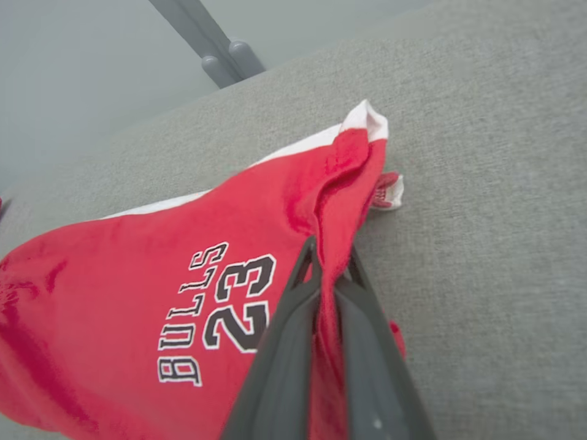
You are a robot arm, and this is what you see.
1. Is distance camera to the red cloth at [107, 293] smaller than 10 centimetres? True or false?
false
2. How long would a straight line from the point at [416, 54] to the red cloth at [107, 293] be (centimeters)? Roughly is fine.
26 centimetres
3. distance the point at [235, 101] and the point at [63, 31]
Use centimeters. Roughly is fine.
51 centimetres
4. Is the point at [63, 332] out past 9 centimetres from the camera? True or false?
true
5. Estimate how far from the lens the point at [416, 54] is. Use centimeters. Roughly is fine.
20 centimetres
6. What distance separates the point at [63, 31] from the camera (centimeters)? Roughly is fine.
56 centimetres
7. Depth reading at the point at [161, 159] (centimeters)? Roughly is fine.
29 centimetres
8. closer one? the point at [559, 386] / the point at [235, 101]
the point at [559, 386]
